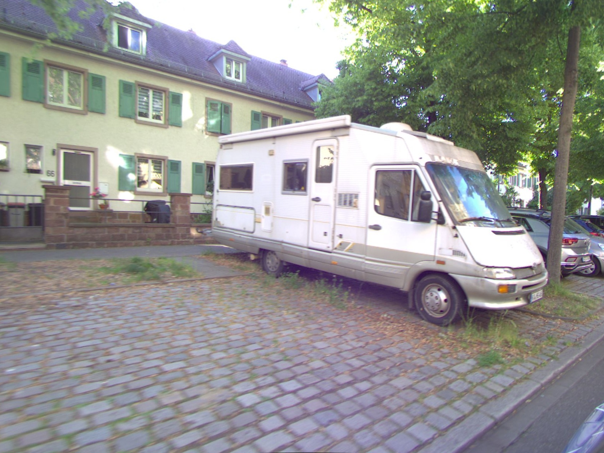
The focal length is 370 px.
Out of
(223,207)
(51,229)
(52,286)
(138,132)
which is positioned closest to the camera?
(52,286)

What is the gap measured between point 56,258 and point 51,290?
3.37m

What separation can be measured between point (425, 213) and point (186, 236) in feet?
29.9

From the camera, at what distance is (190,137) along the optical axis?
16.2 meters

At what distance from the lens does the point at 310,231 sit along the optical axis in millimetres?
6582

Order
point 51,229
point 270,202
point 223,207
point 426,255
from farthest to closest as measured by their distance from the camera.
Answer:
point 51,229 → point 223,207 → point 270,202 → point 426,255

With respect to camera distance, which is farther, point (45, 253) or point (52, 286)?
point (45, 253)

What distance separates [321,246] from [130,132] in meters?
11.6

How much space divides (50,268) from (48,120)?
8.91 m

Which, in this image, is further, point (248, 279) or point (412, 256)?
point (248, 279)

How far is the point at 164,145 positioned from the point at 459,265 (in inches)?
544

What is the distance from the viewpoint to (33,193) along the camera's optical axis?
12.8m

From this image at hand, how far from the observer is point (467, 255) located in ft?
15.2

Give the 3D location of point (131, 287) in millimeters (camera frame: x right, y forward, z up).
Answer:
(-2760, 6136, -948)

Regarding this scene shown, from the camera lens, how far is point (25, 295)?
5.26 metres

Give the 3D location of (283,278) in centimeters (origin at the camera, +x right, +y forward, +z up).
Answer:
(-35, 733, -98)

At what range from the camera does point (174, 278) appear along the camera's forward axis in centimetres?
688

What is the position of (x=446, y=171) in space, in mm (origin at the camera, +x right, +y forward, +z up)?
(1953, 5017, 708)

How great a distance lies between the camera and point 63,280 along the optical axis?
6.07 m

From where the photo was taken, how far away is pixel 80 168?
13.8m

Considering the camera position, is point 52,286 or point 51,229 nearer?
point 52,286

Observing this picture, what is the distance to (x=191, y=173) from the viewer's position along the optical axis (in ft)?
53.6

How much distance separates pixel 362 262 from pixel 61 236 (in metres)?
8.43
